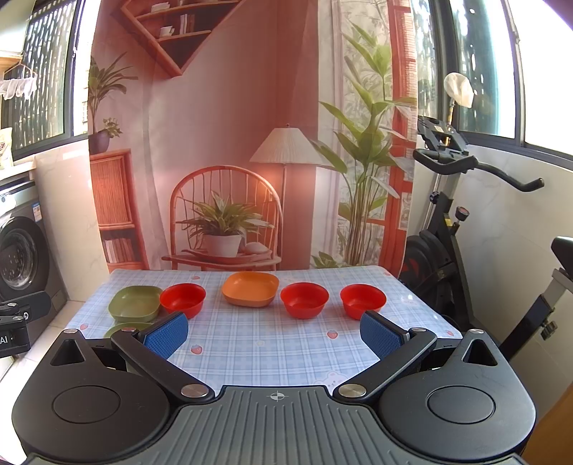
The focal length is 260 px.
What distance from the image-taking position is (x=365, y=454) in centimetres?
3.6

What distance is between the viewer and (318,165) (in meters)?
0.876

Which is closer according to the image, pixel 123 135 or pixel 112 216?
pixel 123 135

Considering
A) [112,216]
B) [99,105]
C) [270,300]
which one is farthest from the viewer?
[112,216]

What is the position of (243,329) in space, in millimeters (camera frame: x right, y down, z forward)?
(-70, 184, 594)

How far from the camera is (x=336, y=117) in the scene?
806mm

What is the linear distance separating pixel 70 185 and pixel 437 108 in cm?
215.4

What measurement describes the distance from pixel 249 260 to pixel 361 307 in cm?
49.2

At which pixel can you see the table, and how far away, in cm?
[258,347], 54.0 cm

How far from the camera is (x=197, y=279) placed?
0.800 m

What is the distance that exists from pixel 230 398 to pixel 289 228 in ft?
3.054

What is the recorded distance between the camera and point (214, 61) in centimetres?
70.6

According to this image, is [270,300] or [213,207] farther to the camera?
[213,207]

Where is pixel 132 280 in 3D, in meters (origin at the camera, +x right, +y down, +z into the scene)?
(-0.452, 0.099, 0.771)

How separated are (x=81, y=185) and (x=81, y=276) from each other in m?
0.586

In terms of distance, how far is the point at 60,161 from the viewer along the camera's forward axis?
107.0cm

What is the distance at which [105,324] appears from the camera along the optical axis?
1.842ft

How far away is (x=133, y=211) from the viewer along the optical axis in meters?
0.906
